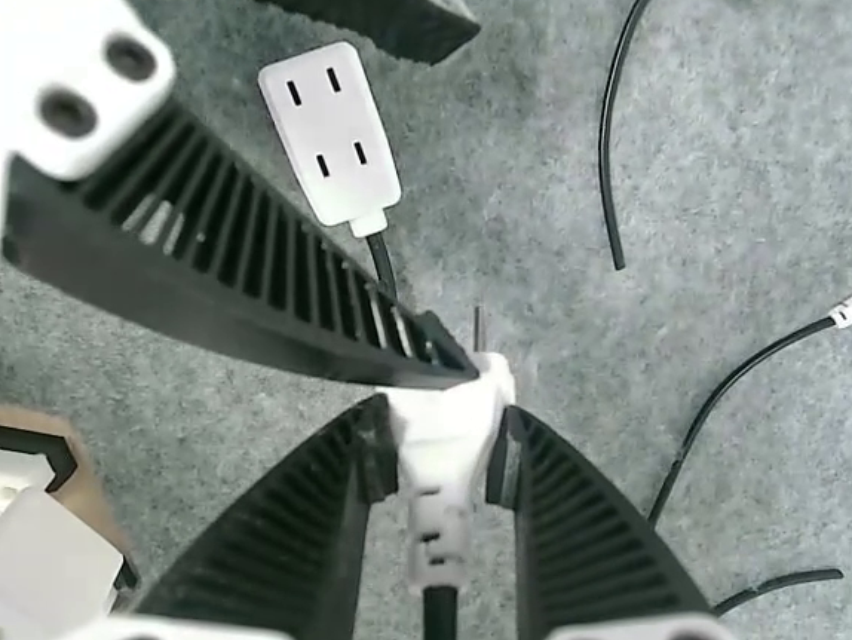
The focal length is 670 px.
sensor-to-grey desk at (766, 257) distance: 26 cm
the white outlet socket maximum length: 6 cm
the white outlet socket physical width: 3 cm
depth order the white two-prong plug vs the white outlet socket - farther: the white outlet socket
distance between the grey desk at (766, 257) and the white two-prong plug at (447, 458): 19 cm
